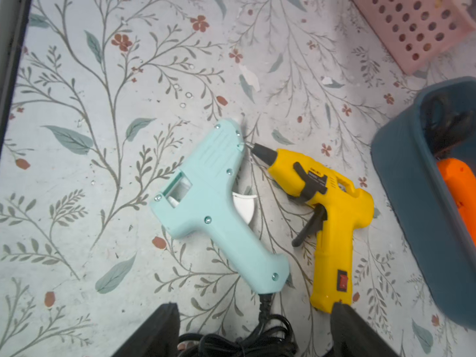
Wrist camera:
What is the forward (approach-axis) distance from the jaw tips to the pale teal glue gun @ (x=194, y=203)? About 78 millimetres, forward only.
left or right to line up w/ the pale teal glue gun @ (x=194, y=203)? Left, that's it.
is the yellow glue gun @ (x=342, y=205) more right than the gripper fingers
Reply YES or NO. YES
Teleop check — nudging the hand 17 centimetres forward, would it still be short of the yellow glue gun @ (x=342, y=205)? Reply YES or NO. NO
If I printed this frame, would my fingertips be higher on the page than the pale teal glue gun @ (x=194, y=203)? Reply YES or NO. NO.
